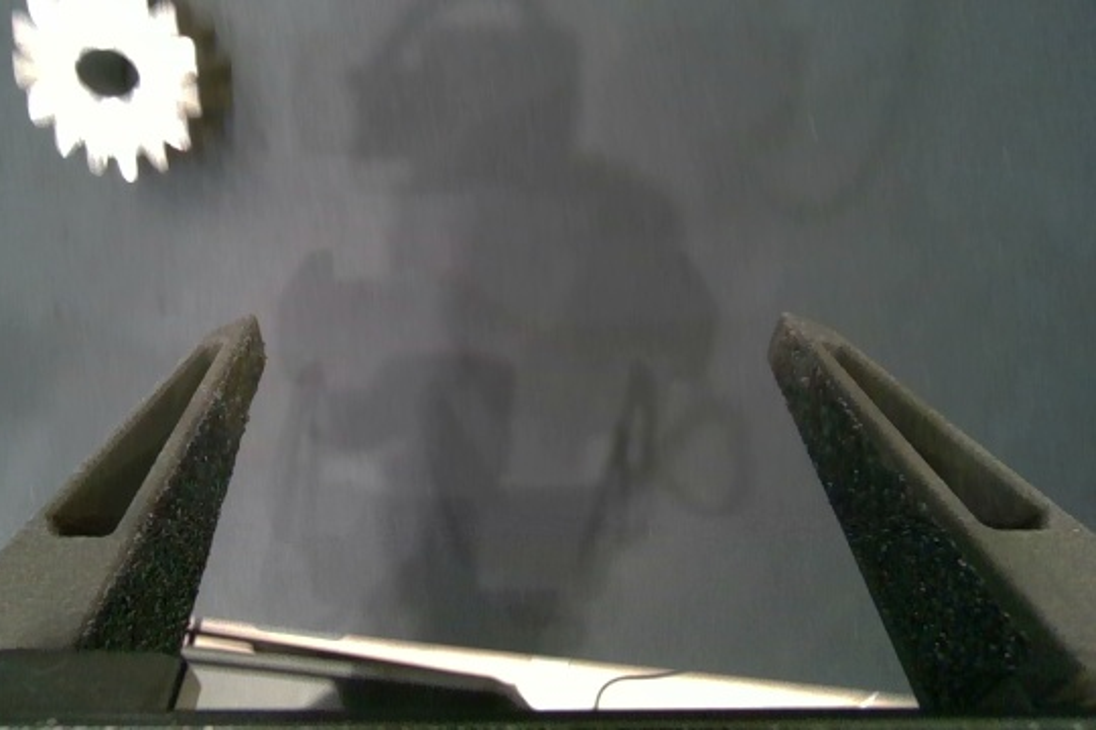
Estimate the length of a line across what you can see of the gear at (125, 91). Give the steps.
Real size ≈ 3.9 cm
Edges: (25, 91), (197, 91)
Size in pixels = 197 − 25 = 172 px
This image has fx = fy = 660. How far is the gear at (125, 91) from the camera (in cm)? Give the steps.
Distance = focal length × real size / size in pixels = 660 × 3.9 / 172 = 15.0 cm
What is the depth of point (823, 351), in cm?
10.8
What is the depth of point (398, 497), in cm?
22.8
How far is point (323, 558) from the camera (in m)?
0.239
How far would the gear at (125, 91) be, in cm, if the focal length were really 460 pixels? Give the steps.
Distance = focal length × real size / size in pixels = 460 × 3.9 / 172 = 10.4 cm
